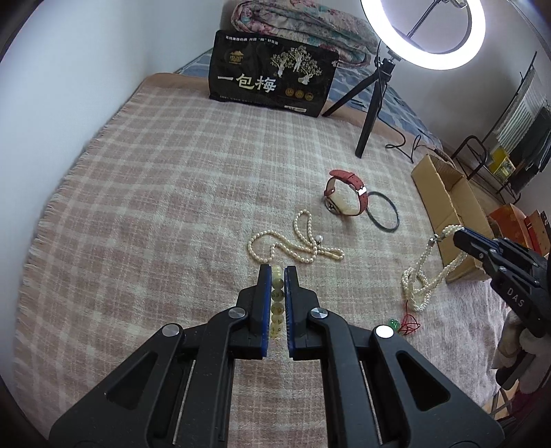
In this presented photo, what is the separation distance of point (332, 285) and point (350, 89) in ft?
2.512

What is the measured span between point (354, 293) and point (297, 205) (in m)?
0.125

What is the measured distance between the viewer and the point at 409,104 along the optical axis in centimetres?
137.2

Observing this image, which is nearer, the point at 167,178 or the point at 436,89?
the point at 167,178

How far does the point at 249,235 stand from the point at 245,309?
0.150m

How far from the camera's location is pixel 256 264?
0.209m

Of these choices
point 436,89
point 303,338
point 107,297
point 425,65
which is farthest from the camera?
point 436,89

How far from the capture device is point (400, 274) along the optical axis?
0.790 ft

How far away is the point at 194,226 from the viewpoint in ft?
0.697

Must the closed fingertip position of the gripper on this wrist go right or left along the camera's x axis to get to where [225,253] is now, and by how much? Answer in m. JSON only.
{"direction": "left", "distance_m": 0.050}

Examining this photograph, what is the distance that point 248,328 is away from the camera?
6.9 cm

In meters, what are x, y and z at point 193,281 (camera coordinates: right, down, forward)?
(-0.078, 0.059, 0.183)

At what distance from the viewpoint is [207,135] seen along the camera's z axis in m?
0.296

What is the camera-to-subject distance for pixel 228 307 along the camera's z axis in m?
0.179

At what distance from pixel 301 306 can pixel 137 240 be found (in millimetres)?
188

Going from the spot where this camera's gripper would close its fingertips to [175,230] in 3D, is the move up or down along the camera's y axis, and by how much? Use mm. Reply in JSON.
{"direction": "up", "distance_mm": 21}

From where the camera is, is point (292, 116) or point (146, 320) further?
point (292, 116)

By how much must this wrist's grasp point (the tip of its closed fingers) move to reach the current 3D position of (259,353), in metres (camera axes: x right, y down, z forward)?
(-0.005, 0.010, -0.070)

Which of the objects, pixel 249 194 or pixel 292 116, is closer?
pixel 249 194

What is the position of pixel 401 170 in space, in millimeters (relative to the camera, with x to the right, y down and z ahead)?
(261, -99, 382)

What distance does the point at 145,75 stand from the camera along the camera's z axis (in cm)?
34.2

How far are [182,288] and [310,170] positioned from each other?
232 mm

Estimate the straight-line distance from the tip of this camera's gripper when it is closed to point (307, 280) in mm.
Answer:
92

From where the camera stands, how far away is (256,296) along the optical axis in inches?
3.28

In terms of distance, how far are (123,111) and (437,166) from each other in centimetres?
66.1

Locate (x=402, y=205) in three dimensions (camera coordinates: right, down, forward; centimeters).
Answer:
(21.6, -2.1, 31.9)

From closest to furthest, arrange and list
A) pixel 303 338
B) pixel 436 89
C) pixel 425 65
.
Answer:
1. pixel 303 338
2. pixel 425 65
3. pixel 436 89
